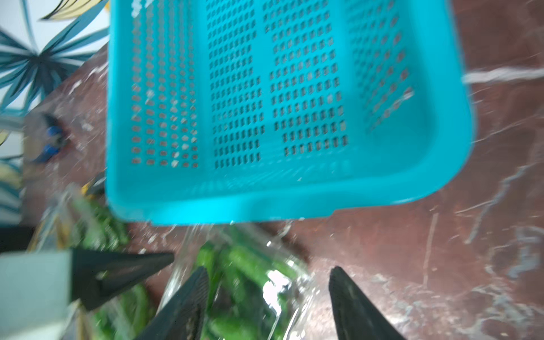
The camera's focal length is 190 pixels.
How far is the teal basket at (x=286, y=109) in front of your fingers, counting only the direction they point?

16.8 cm.

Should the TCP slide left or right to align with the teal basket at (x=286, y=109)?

Right.

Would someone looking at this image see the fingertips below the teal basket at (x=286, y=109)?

Yes.

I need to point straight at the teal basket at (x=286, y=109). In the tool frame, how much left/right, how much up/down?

2.0 cm right; 4.4 cm up.

